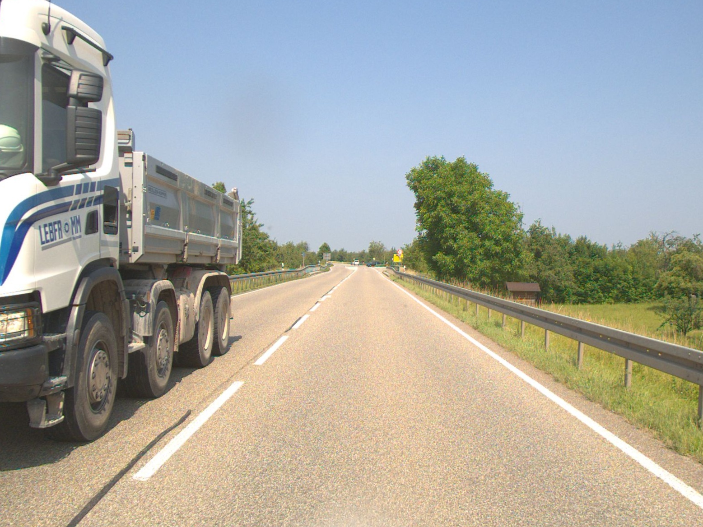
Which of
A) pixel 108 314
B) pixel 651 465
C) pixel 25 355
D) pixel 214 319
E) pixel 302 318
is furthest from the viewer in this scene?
pixel 302 318

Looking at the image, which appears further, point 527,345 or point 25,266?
point 527,345

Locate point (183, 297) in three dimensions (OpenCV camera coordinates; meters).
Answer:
(-2.08, 0.40, 9.12)

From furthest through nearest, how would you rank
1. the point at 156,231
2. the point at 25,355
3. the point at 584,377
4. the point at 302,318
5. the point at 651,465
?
the point at 302,318 → the point at 584,377 → the point at 156,231 → the point at 25,355 → the point at 651,465

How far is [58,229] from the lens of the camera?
6.40 metres

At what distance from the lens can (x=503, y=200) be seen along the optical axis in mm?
56733

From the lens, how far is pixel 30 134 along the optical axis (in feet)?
25.3

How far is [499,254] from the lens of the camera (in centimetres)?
5431

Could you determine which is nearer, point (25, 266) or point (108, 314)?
point (25, 266)

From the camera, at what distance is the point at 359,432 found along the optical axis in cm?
655

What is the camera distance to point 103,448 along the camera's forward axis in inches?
235

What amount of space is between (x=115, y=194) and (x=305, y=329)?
391 inches

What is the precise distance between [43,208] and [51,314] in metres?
0.82

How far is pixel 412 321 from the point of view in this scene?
18.7m

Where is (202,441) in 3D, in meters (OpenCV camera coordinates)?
(-1.23, 1.41, 6.12)

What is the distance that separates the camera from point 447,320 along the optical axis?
1915cm

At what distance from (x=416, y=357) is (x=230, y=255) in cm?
350

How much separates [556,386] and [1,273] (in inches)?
253

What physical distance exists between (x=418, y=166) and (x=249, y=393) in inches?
1922

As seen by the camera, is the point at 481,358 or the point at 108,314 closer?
the point at 108,314

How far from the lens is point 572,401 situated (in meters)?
8.12

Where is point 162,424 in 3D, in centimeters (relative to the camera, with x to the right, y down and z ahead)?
(-173, 141, 678)

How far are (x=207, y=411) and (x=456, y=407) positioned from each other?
258 centimetres
